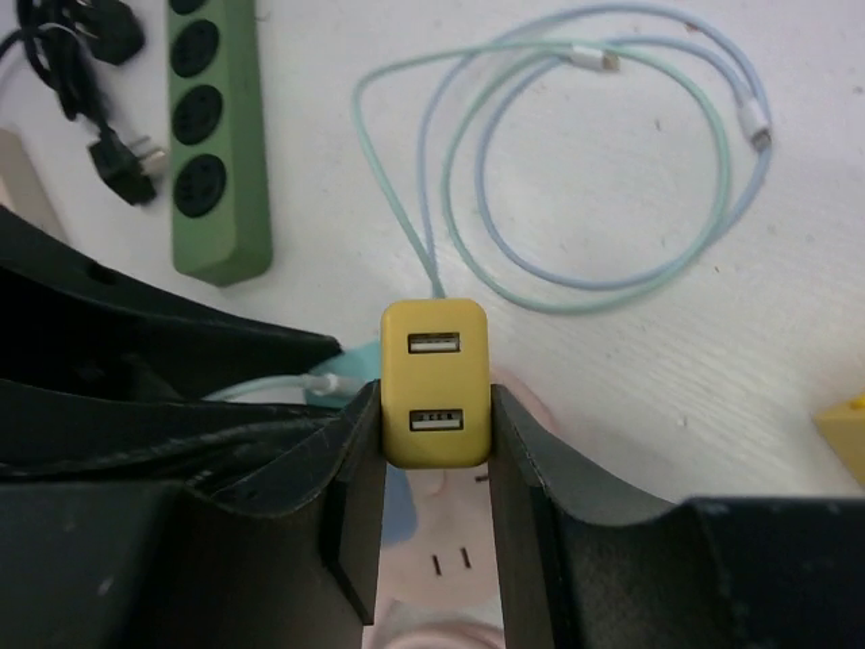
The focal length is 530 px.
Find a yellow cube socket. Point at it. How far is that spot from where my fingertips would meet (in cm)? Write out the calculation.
Where the fingertips would meet: pixel (438, 397), depth ~ 14.9 cm
Yellow cube socket: pixel (434, 338), depth ~ 12.4 cm
Ahead = object depth - fingertip depth = 12.4 - 14.9 = -2.5 cm
Right of the fingertips ~ -0.1 cm
Down from the fingertips ~ -1.7 cm
Total distance = sqrt(ahead**2 + right**2 + down**2) = sqrt((-2.5)**2 + (-0.1)**2 + (-1.7)**2) = 3.0 cm
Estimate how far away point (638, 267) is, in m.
0.225
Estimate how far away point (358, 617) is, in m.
0.100
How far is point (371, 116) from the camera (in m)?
0.289
